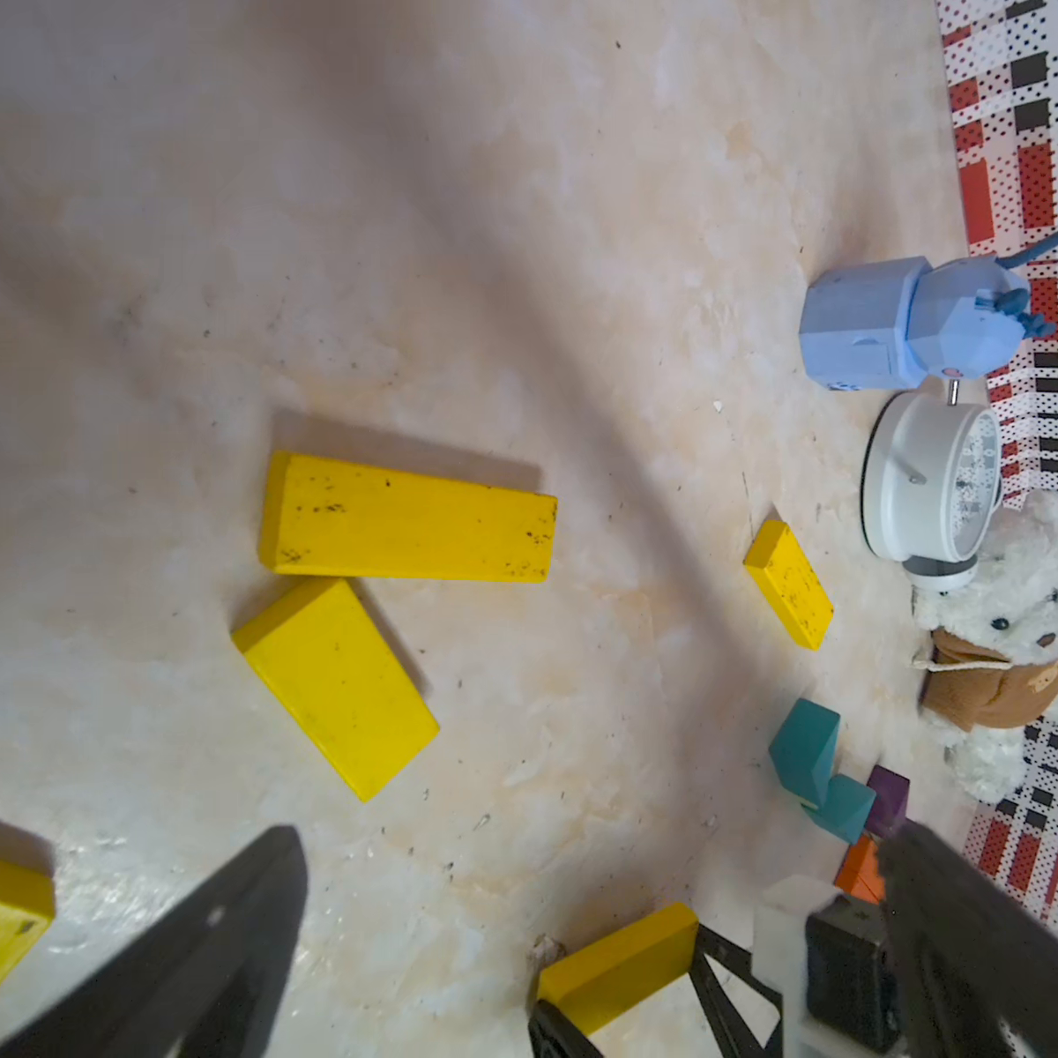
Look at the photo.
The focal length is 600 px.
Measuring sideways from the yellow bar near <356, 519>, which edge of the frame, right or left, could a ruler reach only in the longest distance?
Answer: right
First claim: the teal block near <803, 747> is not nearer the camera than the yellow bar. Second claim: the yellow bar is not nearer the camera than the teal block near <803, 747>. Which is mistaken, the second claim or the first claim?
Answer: the second claim
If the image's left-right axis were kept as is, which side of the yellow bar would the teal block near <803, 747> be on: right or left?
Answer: right
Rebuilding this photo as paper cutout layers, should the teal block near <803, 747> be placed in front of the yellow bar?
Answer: no
